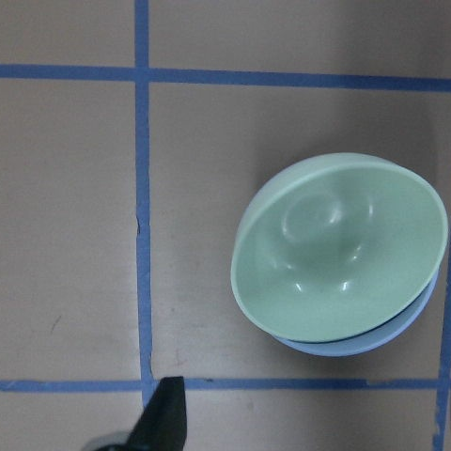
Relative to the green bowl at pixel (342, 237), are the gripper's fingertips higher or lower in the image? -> lower
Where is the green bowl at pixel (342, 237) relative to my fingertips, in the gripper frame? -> right 1.3 in, then up 1.2 in, then forward 6.7 in
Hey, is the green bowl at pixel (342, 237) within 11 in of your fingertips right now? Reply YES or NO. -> YES
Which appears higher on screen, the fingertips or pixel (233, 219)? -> pixel (233, 219)
